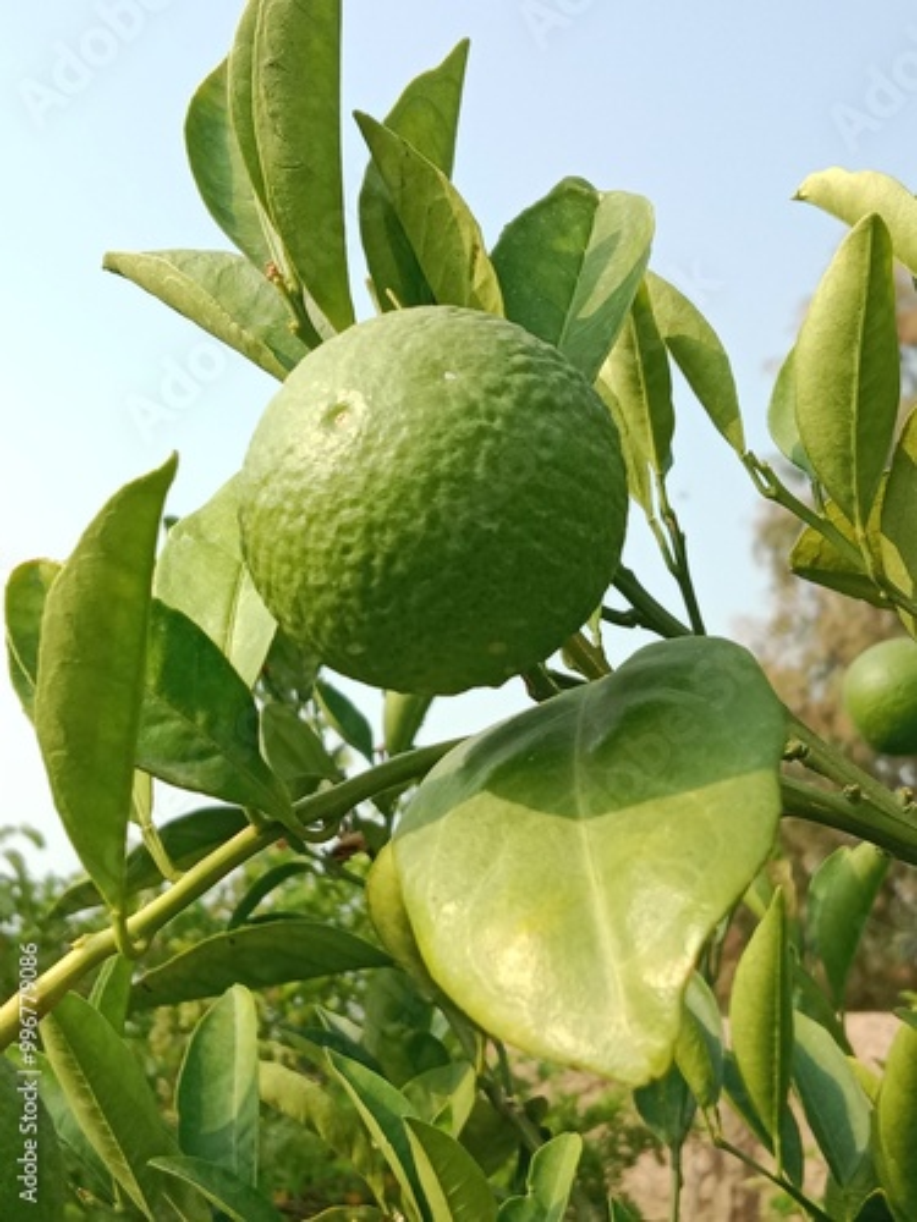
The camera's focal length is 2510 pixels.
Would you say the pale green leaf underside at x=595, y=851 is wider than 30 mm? Yes
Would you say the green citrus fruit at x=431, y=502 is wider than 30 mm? Yes
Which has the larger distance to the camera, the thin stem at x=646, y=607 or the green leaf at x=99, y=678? thin stem
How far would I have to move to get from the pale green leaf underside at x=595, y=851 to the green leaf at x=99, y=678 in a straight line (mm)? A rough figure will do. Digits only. 82
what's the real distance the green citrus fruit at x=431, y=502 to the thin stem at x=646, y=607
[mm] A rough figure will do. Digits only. 113
